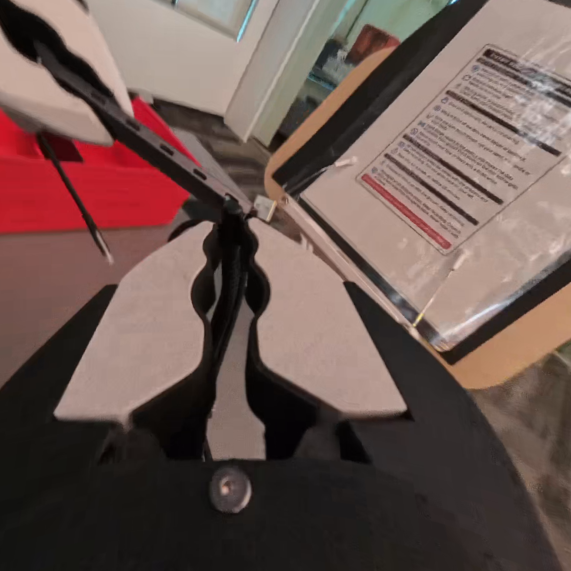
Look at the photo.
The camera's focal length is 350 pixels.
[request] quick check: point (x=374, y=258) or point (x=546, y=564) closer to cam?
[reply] Point (x=546, y=564).
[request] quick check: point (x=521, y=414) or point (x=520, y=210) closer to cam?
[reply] Point (x=520, y=210).
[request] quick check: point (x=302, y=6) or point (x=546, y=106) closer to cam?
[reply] Point (x=546, y=106).
